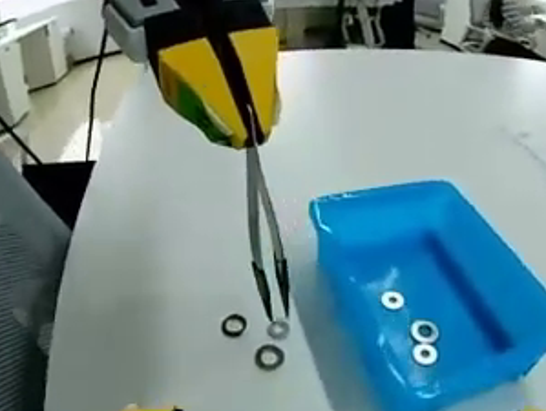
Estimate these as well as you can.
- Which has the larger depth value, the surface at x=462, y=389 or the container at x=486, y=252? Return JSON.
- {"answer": "container at x=486, y=252"}
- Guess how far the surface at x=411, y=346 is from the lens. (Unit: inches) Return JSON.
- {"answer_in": 9.1}
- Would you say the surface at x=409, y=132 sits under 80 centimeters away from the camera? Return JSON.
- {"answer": true}
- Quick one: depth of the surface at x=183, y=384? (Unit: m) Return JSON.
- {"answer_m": 0.224}
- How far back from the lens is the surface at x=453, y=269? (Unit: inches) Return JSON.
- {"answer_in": 11.0}
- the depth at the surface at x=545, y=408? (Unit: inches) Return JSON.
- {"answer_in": 7.0}
